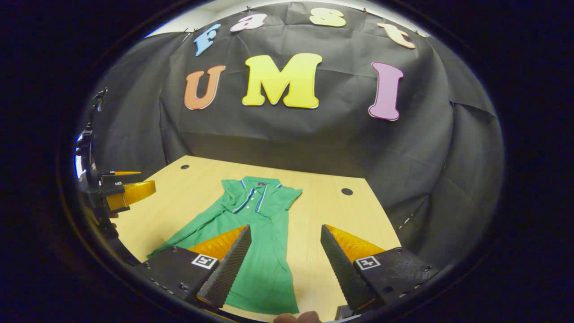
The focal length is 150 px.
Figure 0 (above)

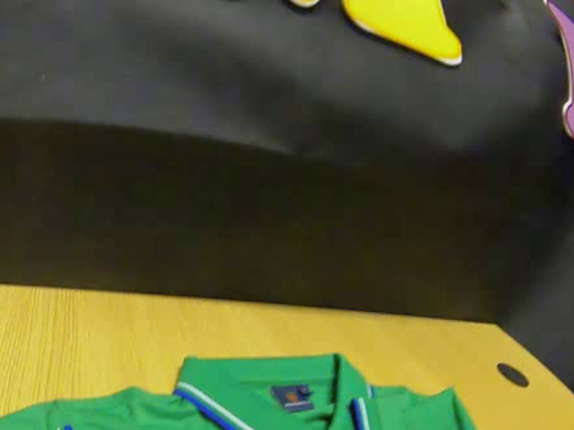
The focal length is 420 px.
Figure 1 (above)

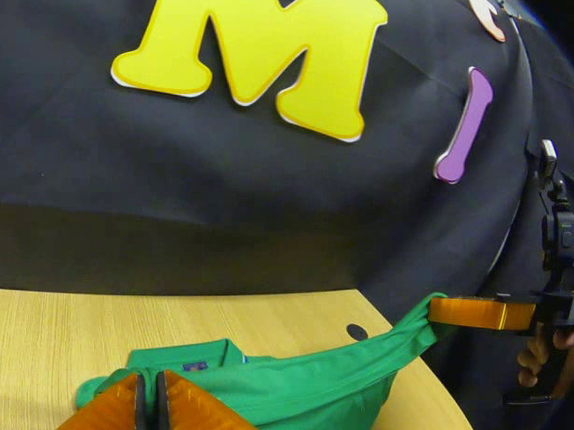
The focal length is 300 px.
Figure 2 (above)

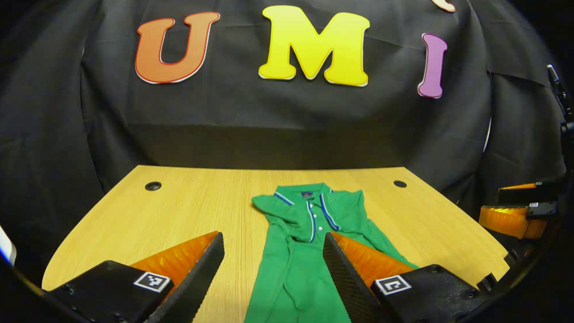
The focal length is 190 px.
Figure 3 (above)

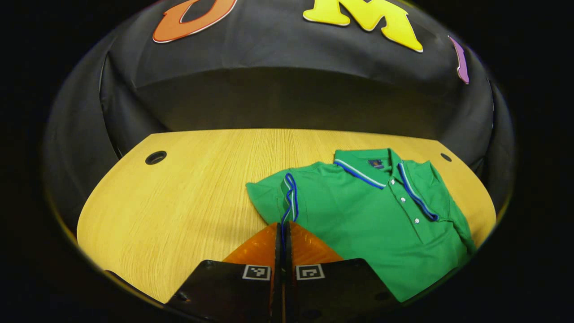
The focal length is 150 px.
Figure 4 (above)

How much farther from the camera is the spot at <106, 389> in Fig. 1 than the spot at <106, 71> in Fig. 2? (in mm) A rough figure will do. 43 millimeters
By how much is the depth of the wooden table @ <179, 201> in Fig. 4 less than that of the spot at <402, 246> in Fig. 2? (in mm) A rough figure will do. 432 millimeters
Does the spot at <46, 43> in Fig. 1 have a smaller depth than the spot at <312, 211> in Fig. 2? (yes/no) Yes
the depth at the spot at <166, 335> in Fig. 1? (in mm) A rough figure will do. 334 millimeters
